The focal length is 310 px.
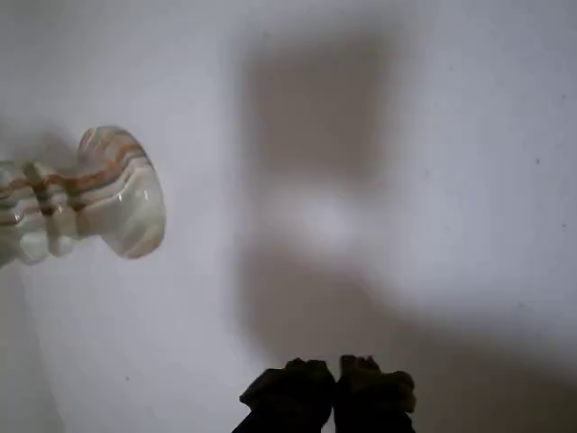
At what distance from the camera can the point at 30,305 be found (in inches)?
13.56

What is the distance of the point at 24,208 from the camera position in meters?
0.11

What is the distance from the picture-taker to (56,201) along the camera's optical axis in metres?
0.12

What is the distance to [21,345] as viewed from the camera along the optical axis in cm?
35.5

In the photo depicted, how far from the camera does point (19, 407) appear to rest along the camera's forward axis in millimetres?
380

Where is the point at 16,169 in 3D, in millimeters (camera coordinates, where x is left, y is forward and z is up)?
(91, 116, 25)

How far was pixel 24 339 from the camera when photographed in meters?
0.36

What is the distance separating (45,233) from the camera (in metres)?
0.12

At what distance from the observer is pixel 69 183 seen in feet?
0.40

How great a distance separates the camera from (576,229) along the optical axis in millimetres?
79
